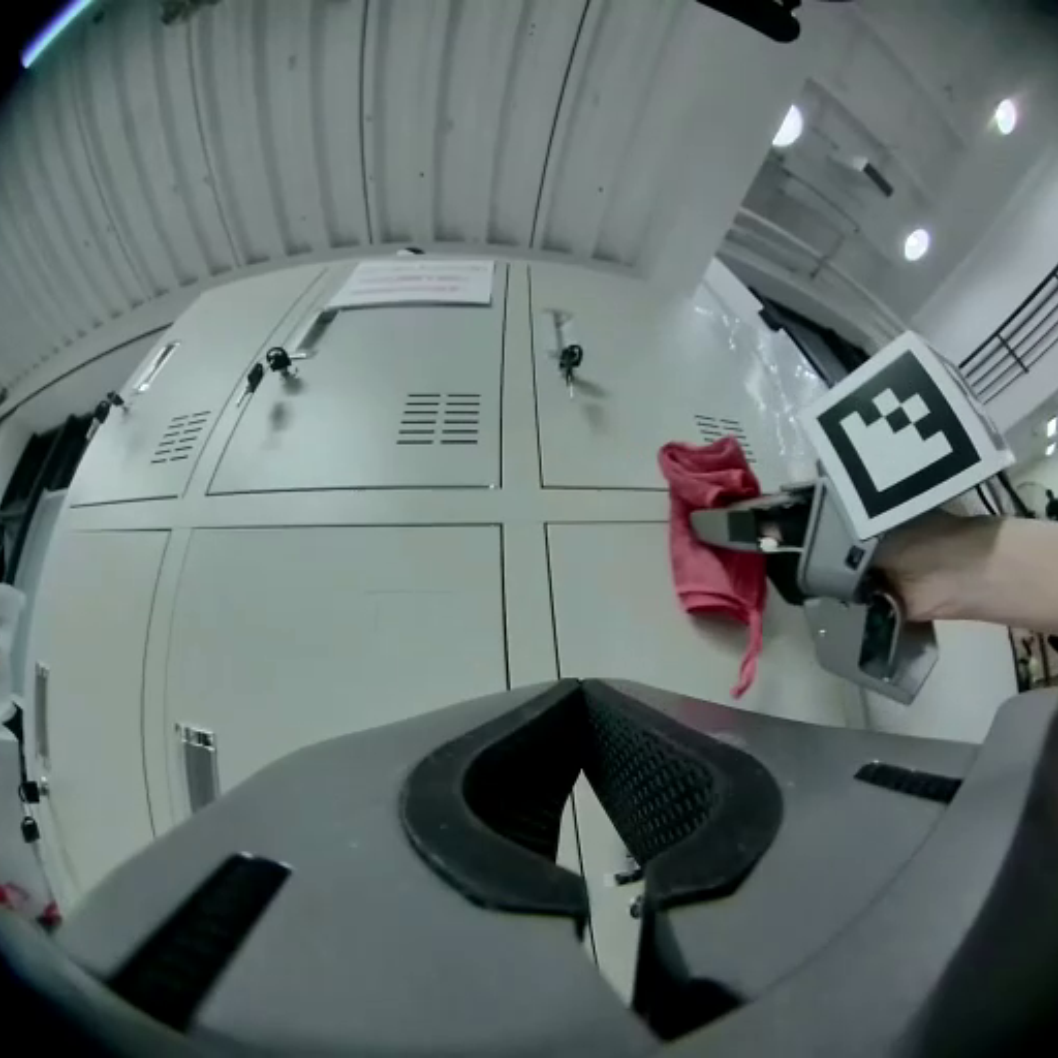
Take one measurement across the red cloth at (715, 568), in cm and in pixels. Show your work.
Physical span ~ 6.5 cm
Edges: (674, 573), (763, 563)
Apparent span = sqrt((763 - 674)**2 + (573 - 563)**2) = 90 px
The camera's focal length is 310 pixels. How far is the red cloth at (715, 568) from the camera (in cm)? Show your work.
Distance from the camera = focal length * physical span / apparent span = 310 * 6.5 / 90 = 22.4 cm
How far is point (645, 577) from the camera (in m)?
0.227
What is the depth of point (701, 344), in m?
0.405
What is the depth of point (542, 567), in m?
0.214
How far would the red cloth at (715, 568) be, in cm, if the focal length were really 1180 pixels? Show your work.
Distance from the camera = focal length * physical span / apparent span = 1180 * 6.5 / 90 = 85.2 cm
